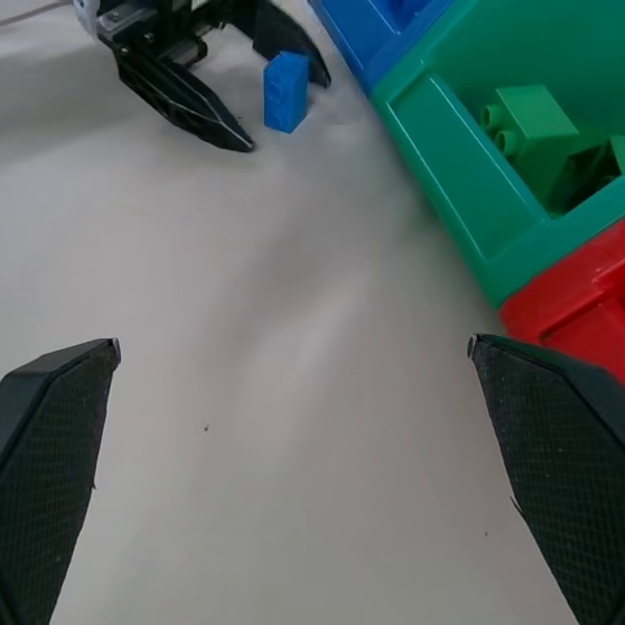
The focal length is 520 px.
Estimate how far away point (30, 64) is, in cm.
32.1
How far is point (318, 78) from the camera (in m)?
0.289
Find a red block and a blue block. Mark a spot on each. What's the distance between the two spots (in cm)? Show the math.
Red block: pixel (613, 305), depth ~ 13.7 cm
Blue block: pixel (284, 77), depth ~ 24.5 cm
Gap across the image ~ 14.0 cm
Depth gap = 24.5 - 13.7 = 10.8 cm
Straight-line distance = sqrt(gap across the image**2 + depth gap**2) = sqrt(14.0**2 + 10.8**2) = 17.7 cm
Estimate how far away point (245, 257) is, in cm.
22.3
